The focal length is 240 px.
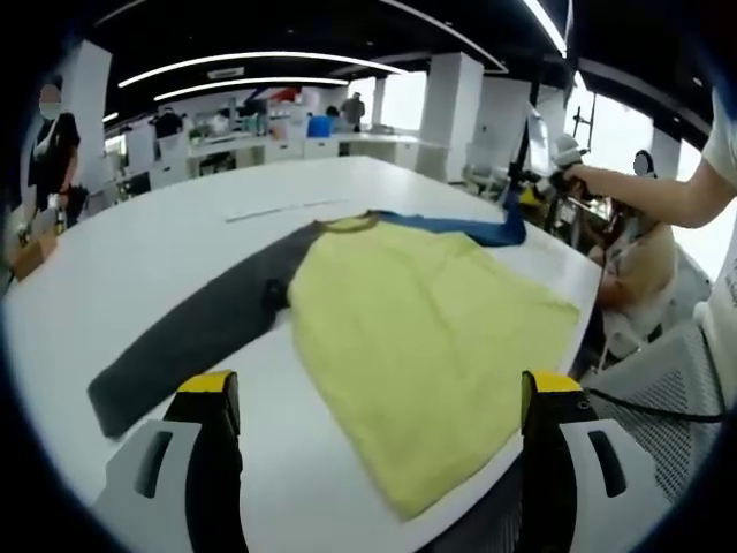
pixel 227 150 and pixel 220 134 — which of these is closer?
pixel 227 150

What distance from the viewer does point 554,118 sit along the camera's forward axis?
2914 mm

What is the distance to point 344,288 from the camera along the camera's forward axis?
0.978 feet

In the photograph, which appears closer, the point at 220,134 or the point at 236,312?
the point at 236,312

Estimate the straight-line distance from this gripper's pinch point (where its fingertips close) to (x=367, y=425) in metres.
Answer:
0.08

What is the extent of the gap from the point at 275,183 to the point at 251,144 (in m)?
1.81

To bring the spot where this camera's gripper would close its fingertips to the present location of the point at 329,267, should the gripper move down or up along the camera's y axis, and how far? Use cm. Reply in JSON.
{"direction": "up", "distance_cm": 5.5}

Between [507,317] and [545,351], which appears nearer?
[545,351]

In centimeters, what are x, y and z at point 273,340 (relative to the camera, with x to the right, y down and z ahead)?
(-10.5, 6.9, 22.2)

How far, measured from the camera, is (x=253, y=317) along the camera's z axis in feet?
0.79

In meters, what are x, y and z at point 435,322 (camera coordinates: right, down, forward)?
(0.065, 0.057, 0.268)

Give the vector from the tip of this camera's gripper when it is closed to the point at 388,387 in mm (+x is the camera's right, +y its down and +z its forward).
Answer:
(11, 50, 71)

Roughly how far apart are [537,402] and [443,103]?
4.69 metres

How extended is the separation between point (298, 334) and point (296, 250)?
166mm

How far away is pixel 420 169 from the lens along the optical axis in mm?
4112

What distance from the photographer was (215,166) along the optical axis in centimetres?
367.1

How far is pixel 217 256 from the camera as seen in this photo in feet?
1.08

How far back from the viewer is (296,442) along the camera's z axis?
0.14 meters

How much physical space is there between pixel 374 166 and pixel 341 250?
0.75 m

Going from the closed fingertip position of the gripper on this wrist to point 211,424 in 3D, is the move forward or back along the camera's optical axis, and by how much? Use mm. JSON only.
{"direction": "back", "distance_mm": 71}

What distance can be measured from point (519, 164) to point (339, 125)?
3.52 m

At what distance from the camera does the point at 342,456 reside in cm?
14.0

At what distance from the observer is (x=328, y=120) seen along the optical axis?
227.8 centimetres

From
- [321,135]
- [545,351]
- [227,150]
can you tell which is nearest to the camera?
[545,351]

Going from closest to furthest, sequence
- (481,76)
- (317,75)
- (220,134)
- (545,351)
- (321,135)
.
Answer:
1. (545,351)
2. (321,135)
3. (481,76)
4. (220,134)
5. (317,75)

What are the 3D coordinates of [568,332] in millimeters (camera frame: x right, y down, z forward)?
(271, 87, 264)

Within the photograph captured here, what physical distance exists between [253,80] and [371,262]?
6.95m
